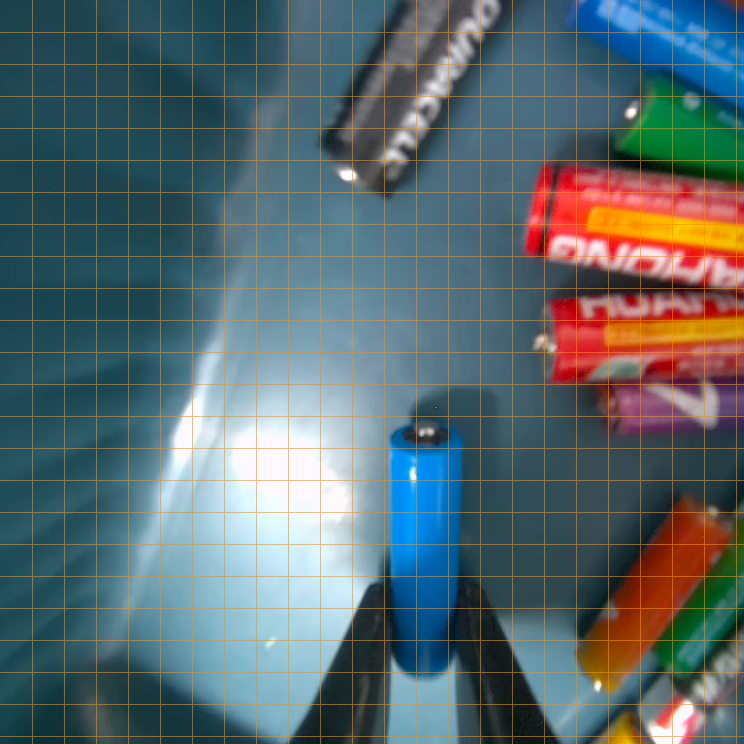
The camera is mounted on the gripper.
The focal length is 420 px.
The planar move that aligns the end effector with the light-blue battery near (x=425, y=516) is 0.2 centimetres to the right and 3.1 centimetres up.
